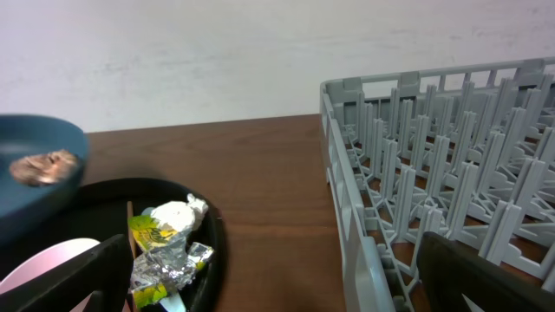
In this image, the dark blue plate at (33, 134) sits on the gripper's left.
Centering the tool tip on the pink cup calls for a sideways translation of 17.2 cm left.
The forward distance from the fingertips along the approach axis to the dark blue plate at (33, 134) is 27.6 cm.
Along the gripper's pointing direction, the pink cup lies ahead of the fingertips by 9.9 cm.
